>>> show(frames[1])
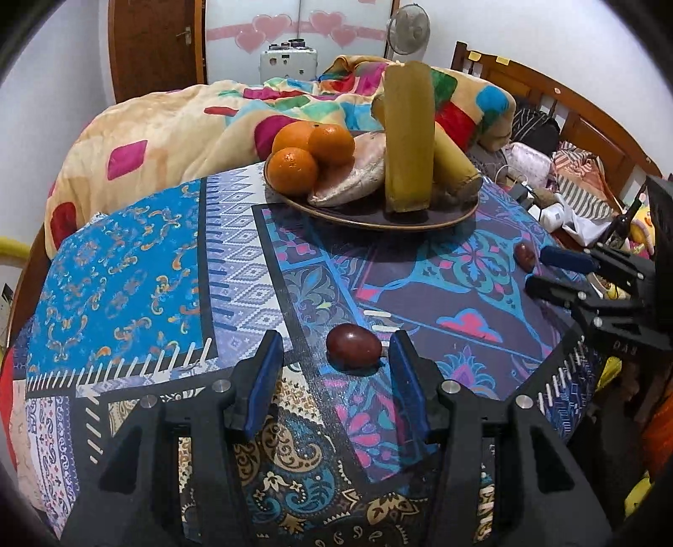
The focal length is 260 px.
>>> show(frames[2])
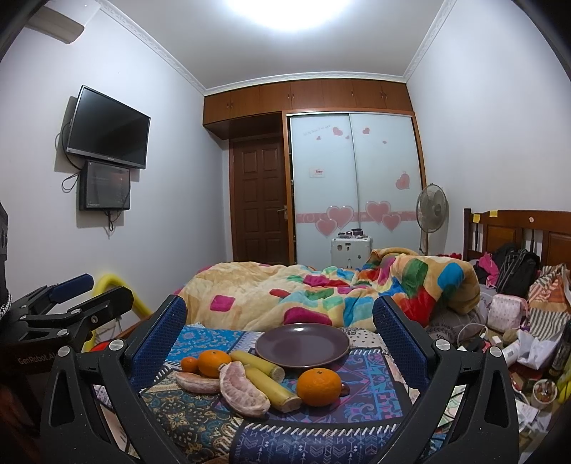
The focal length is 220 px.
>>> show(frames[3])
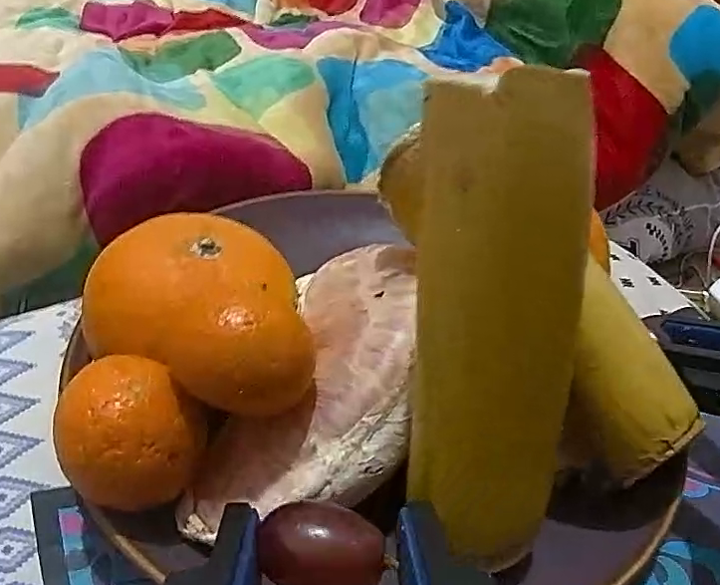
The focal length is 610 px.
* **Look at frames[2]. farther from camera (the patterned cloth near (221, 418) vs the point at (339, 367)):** the point at (339, 367)
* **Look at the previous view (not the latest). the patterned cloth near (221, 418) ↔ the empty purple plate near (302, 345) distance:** 0.252 meters
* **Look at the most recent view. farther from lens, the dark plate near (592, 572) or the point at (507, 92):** the dark plate near (592, 572)
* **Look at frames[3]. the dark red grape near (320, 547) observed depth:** 0.107 meters
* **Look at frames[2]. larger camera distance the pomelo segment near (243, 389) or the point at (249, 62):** the point at (249, 62)
